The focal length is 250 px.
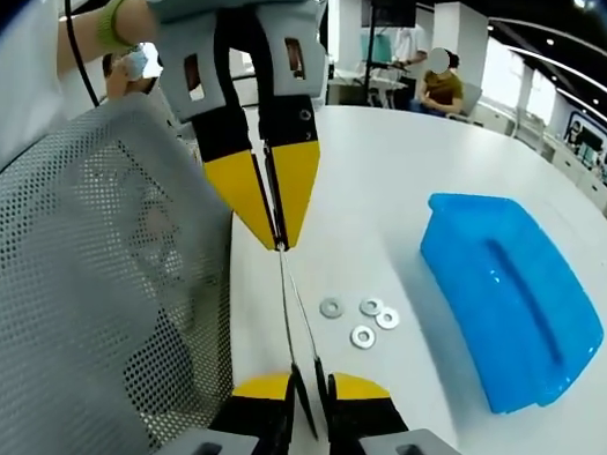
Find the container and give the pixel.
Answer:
(515, 295)

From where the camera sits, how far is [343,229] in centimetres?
21.7

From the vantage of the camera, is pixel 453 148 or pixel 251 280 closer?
pixel 251 280

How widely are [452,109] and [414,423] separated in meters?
2.258

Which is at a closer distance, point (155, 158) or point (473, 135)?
point (155, 158)

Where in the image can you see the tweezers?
(318,370)

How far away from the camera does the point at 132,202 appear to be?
0.456 feet

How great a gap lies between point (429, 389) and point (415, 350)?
0.093 feet

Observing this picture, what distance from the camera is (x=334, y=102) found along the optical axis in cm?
254.7

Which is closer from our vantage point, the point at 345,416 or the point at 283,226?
the point at 345,416

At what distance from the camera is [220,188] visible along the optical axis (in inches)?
3.73

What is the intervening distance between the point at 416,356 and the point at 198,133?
16.9 cm

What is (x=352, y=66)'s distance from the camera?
3.652 metres

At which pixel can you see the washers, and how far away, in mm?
(357, 338), 136 mm

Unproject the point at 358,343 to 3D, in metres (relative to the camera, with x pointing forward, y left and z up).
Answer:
(0.134, -0.034, -0.070)

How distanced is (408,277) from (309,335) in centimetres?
9.0

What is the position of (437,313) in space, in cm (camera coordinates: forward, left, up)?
(14.8, -9.6, -6.0)

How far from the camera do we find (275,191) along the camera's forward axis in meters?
0.101

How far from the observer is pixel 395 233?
213 millimetres

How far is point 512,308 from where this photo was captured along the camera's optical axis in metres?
0.088
